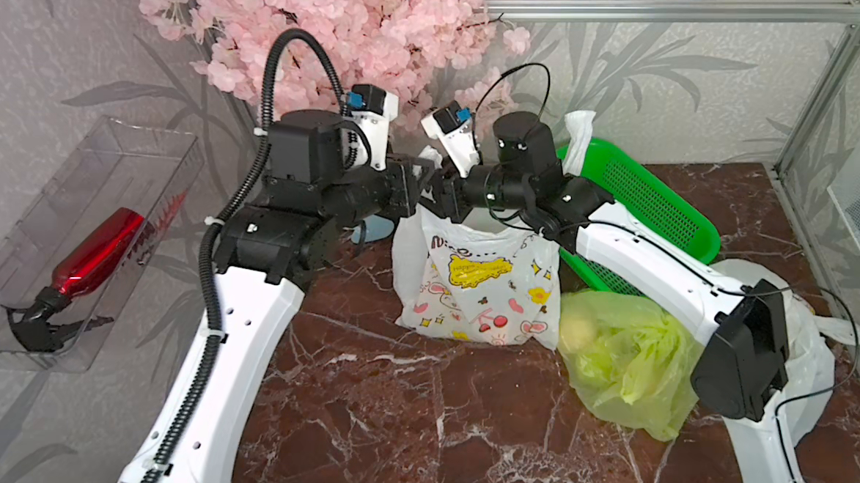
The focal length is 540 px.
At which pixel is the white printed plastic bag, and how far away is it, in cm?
(847, 333), 90.4 cm
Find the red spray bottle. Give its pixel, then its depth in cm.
(93, 261), 64.3 cm
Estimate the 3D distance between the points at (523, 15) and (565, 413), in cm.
70.0
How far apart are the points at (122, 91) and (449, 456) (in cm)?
74.0
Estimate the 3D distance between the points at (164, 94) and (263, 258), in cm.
63.1
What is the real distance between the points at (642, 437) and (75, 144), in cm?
91.2
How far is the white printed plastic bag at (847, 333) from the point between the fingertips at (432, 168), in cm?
74.5
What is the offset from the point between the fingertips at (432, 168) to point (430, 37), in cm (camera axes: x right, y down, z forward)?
-1.2, -18.8, 5.9
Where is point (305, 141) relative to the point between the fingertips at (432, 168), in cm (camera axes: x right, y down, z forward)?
-8.5, -0.6, -21.5
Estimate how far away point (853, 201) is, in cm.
89.7
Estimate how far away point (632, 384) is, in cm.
75.3
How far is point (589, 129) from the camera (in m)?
0.756
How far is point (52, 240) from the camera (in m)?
0.681
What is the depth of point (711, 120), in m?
1.188
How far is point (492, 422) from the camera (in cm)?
87.1
